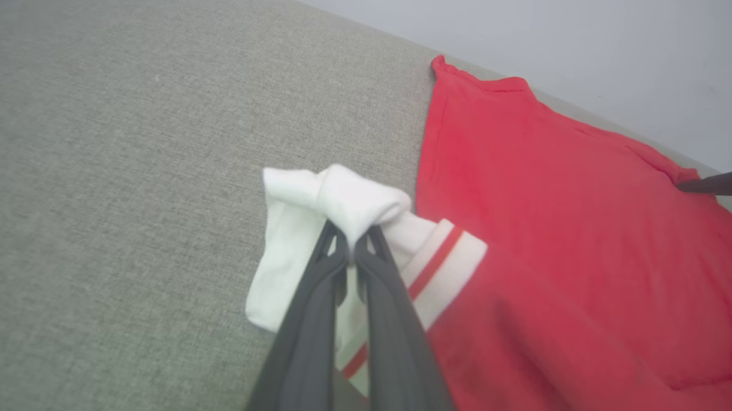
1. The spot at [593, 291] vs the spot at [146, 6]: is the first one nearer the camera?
Yes
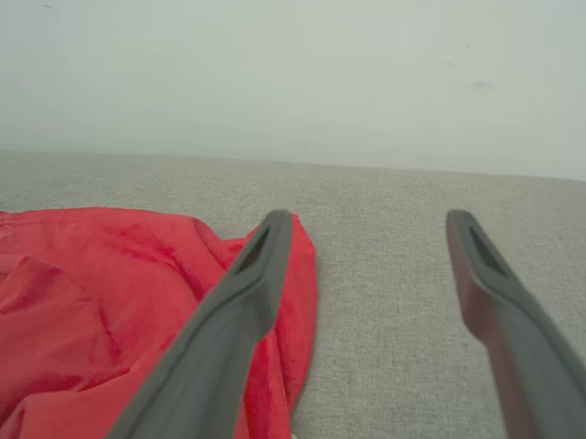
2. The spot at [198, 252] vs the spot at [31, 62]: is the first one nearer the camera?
Yes
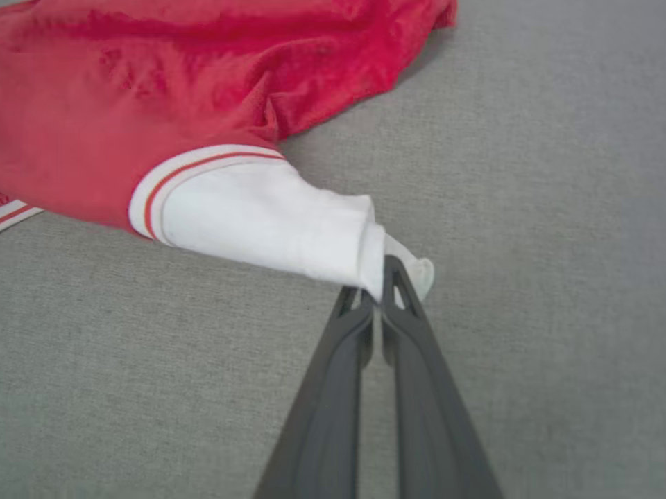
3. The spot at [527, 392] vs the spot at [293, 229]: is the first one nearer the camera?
No
